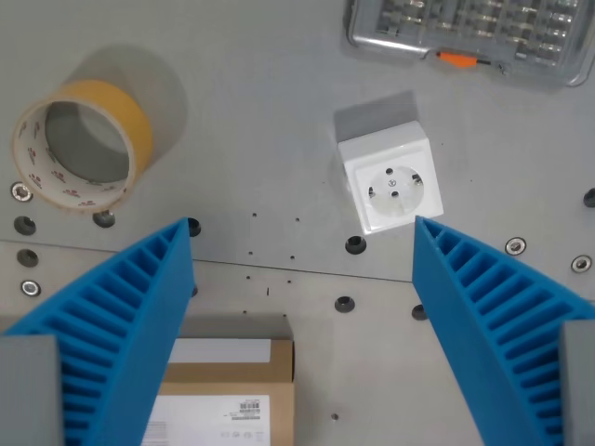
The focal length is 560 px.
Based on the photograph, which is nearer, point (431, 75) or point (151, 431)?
point (431, 75)

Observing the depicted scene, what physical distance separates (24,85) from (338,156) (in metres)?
0.240

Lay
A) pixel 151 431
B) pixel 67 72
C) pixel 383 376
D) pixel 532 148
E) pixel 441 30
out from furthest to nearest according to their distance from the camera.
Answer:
1. pixel 383 376
2. pixel 151 431
3. pixel 532 148
4. pixel 67 72
5. pixel 441 30

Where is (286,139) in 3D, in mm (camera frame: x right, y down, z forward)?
(-11, -70, 437)

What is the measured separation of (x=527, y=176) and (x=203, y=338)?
1.025ft

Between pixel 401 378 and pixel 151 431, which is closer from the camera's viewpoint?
pixel 151 431

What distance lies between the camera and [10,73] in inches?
16.30

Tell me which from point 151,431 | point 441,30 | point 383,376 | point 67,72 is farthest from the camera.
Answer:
point 383,376

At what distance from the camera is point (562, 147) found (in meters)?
0.442

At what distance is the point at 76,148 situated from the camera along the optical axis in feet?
1.442

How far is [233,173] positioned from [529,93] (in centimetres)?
23.3

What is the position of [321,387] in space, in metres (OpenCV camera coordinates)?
(0.020, 0.155, 0.547)

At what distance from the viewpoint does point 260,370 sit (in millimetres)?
476

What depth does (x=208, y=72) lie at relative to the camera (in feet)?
1.360

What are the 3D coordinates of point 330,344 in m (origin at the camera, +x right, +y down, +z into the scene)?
(0.028, 0.108, 0.525)

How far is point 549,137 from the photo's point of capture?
439 mm

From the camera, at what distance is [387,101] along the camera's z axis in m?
0.425

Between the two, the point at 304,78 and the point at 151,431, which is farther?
the point at 151,431

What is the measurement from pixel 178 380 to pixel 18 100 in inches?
9.89

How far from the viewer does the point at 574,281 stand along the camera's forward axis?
0.498 metres

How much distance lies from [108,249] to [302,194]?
172mm

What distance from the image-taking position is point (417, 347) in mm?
528

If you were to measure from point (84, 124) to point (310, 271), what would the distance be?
0.716 ft
